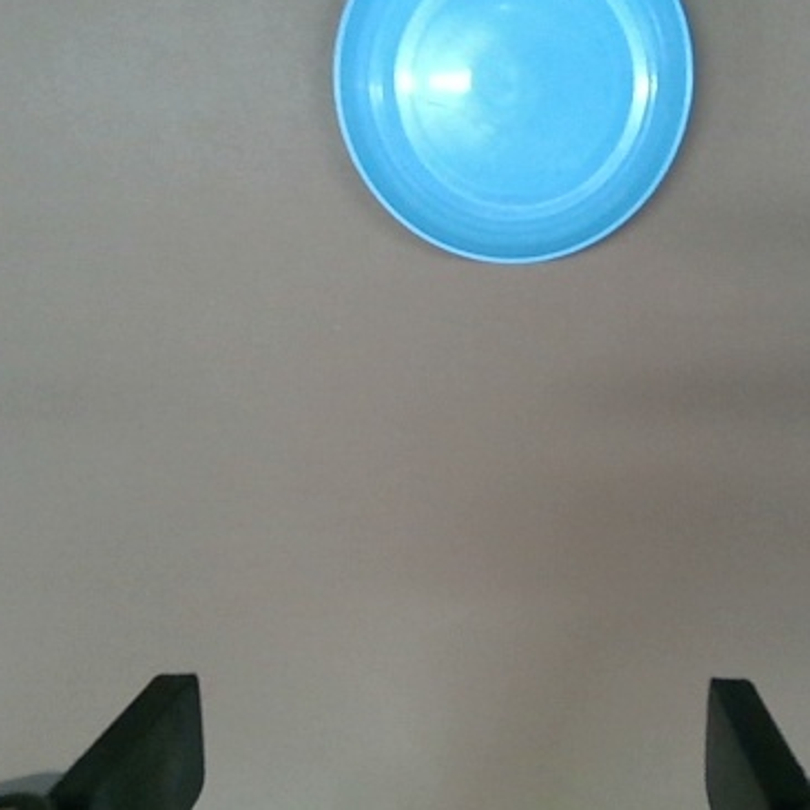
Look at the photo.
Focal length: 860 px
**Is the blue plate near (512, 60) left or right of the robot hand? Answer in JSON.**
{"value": "right"}

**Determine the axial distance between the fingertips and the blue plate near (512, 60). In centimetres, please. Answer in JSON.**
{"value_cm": 35}

